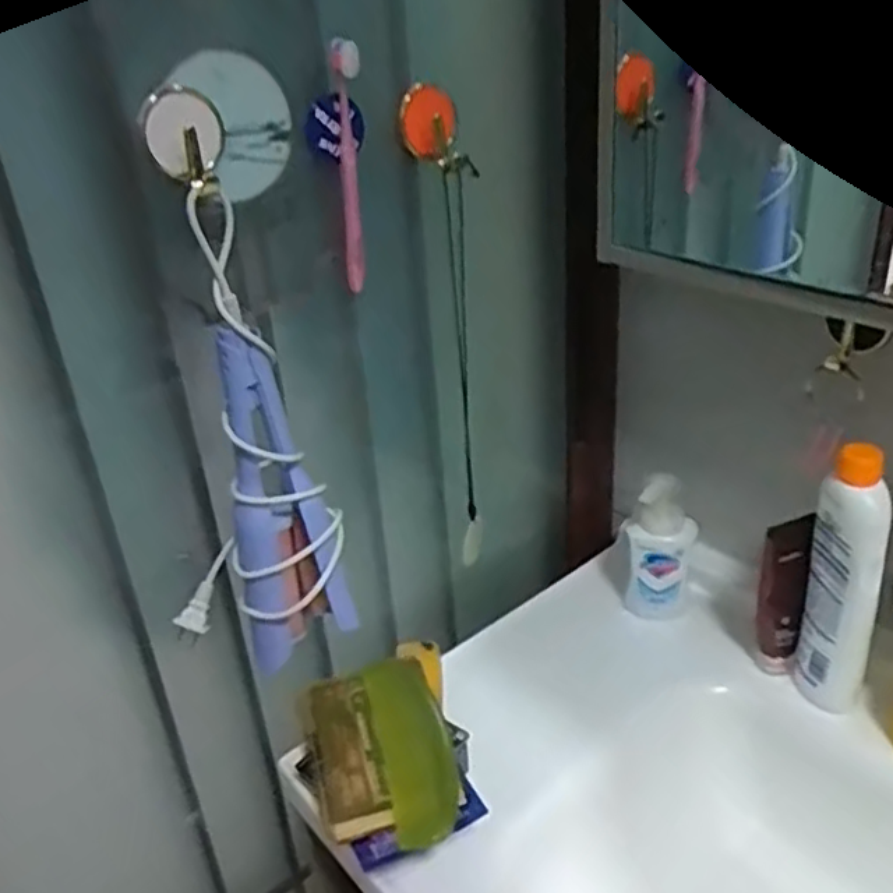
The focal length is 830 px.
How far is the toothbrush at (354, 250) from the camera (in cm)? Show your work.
Edge pixels: (345, 38), (351, 291)
Real size across the line of sight ≈ 19.3 cm
Size in the image = √((351 − 345)² + (291 − 38)²) = 253 px
Distance from the camera = focal length × real size ÷ size in the image = 830 × 19.3 ÷ 253 = 63.3 cm
